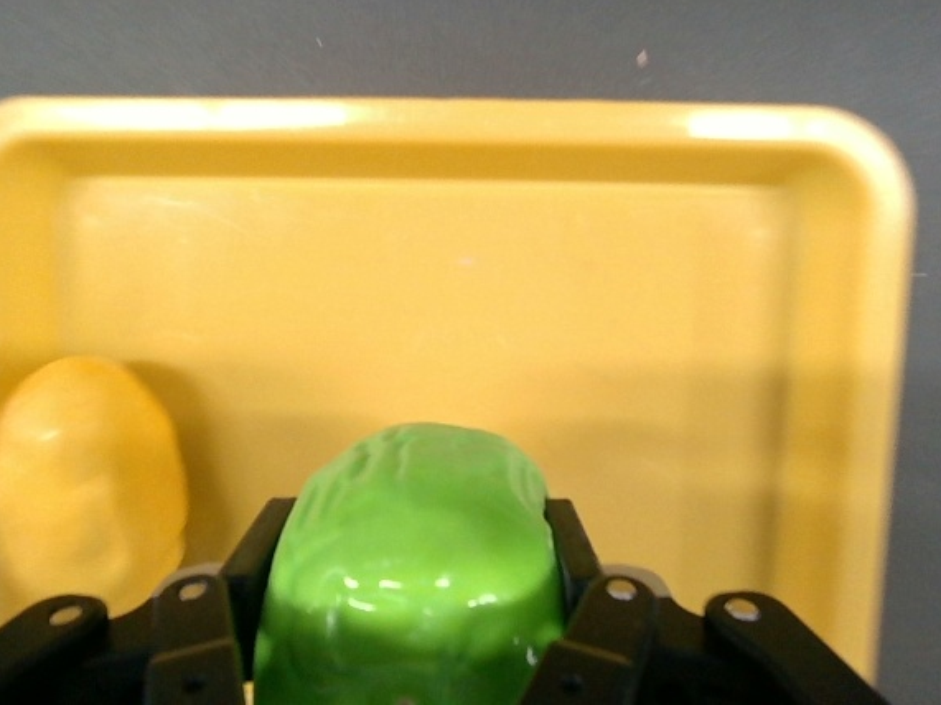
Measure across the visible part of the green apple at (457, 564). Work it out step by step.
Physical size ≈ 5.8 cm
Edge pixels: (272, 564), (561, 564)
Apparent size = 561 - 272 = 289 px
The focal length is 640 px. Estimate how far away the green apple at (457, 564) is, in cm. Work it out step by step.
Distance = focal length · physical size / apparent size = 640 · 5.8 / 289 = 12.8 cm
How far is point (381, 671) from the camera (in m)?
0.117
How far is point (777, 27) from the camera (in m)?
0.239
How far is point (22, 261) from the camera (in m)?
0.231
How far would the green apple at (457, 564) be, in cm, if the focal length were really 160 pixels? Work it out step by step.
Distance = focal length · physical size / apparent size = 160 · 5.8 / 289 = 3.2 cm
